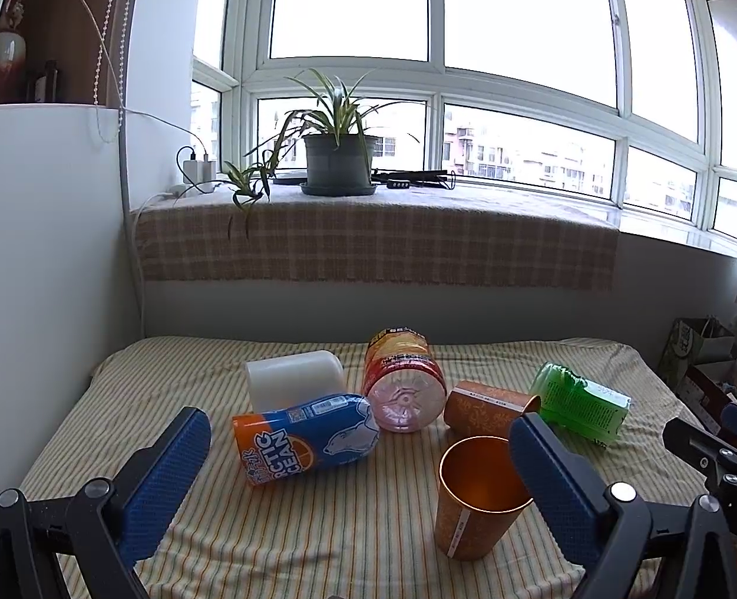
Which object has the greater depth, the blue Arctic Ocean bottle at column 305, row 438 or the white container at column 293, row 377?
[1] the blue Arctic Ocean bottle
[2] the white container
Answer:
[2]
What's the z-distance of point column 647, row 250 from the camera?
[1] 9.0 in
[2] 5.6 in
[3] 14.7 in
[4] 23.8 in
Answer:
[4]
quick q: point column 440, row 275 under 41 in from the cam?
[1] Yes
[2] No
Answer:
[1]
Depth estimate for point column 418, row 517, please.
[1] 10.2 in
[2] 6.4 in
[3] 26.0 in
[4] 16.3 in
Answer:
[1]
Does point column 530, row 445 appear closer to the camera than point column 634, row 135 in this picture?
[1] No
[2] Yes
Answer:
[2]
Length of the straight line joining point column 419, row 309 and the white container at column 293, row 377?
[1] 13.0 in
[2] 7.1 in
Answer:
[1]
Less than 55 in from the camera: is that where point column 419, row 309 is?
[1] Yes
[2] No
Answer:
[1]
